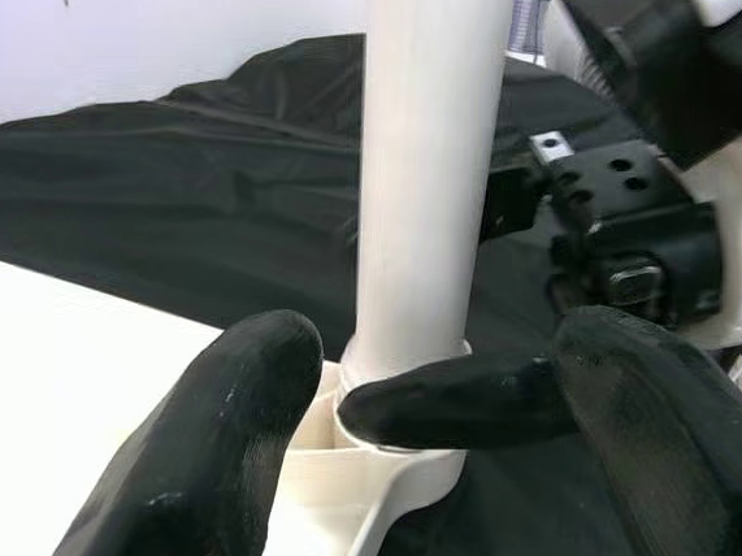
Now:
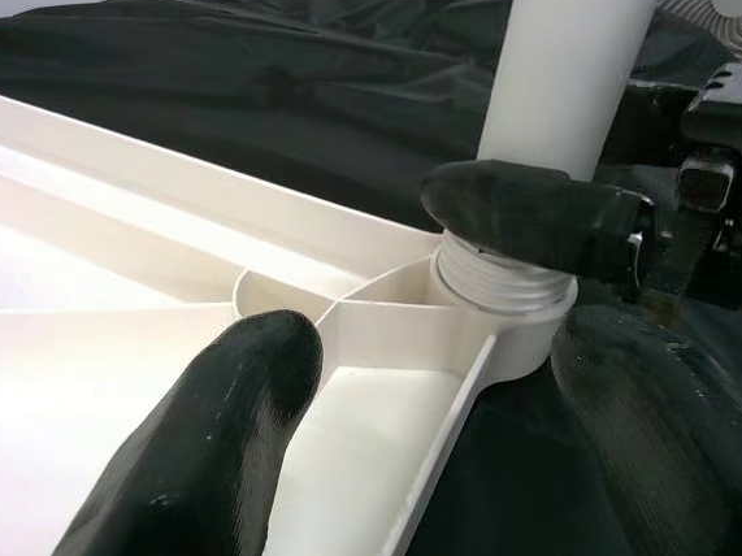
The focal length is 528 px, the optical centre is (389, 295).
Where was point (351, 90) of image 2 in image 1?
[310, 194]
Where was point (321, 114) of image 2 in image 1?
[280, 221]
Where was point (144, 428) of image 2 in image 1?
on the gripper
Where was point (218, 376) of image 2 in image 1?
on the gripper
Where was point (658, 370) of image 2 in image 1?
on the gripper
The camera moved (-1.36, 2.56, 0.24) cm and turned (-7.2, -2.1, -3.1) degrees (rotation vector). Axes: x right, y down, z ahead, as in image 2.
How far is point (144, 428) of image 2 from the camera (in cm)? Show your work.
In image 1: it moves with the camera, so can't triangulate
Depth by eye ≈ 6.4 cm
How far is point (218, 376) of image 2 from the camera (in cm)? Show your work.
In image 1: it moves with the camera, so can't triangulate
Depth by eye ≈ 6.9 cm
